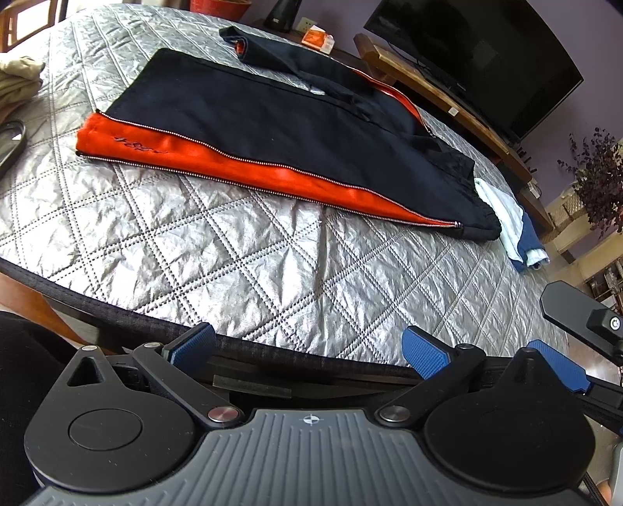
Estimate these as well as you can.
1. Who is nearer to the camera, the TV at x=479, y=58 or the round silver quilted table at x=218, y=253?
The round silver quilted table.
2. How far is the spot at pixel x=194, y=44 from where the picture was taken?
I'd estimate 359 mm.
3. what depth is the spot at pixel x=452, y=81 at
Depth: 1031 mm.
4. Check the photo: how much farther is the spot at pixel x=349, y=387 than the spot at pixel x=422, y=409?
Approximately 158 mm.
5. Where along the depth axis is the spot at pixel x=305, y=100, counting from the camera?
Depth: 375 mm.
